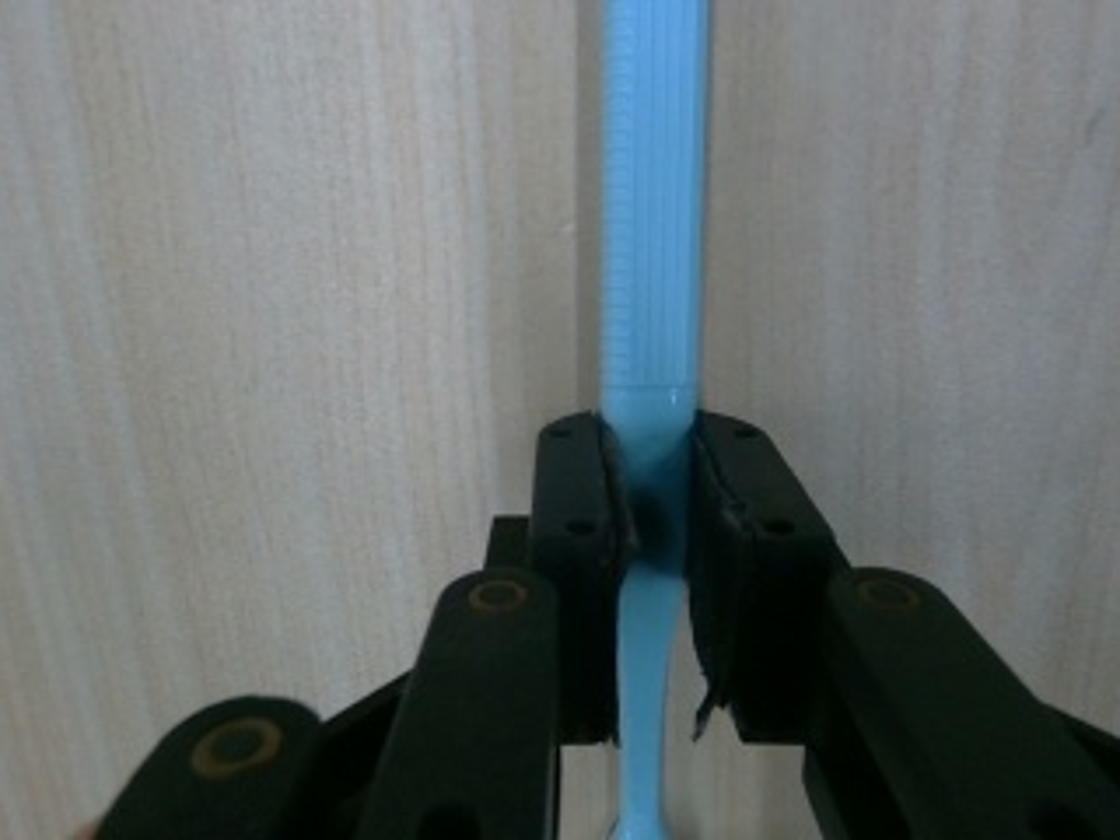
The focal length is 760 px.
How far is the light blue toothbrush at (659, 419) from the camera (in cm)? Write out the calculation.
Physical span ≈ 1.0 cm
Opposite edges: (605, 419), (692, 420)
Span in the image = √((692 − 605)² + (420 − 419)²) = 87 px
Depth = focal length × physical span / span in the image = 760 × 1.0 / 87 = 8.7 cm
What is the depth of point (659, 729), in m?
0.100
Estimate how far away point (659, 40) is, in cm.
8.0
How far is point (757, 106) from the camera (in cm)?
9.8
